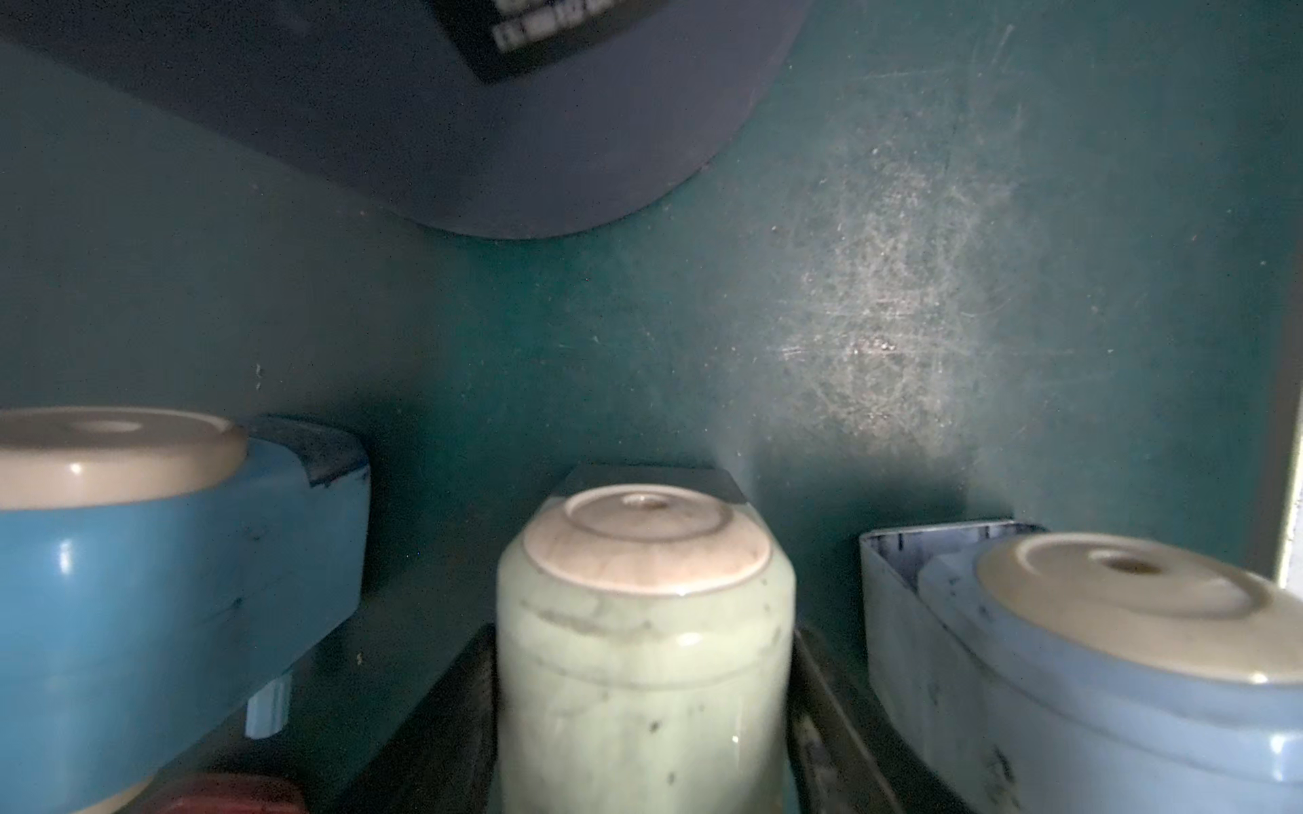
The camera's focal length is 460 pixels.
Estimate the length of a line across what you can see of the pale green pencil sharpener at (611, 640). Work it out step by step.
Real size ≈ 4.8 cm
Edges: (497, 640), (792, 640)
Size in the image = 792 - 497 = 295 px
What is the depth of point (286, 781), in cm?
16.2
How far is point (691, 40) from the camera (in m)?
0.070
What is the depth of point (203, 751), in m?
0.165
